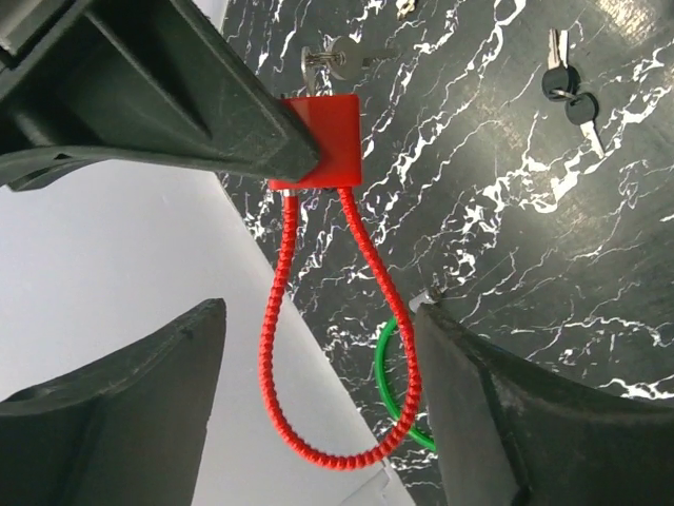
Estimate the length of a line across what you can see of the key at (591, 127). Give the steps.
True span: about 5.3 cm
Edges: (576, 96), (605, 155)
Span in the image = sqrt((605 - 576)^2 + (155 - 96)^2) = 66 px
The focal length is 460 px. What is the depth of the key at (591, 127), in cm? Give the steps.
Distance from the camera = focal length * true span / span in the image = 460 * 5.3 / 66 = 36.9 cm
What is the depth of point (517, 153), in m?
0.42
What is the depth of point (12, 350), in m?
0.65
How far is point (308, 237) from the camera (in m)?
0.73
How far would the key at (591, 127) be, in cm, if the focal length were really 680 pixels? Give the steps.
Distance from the camera = focal length * true span / span in the image = 680 * 5.3 / 66 = 54.6 cm
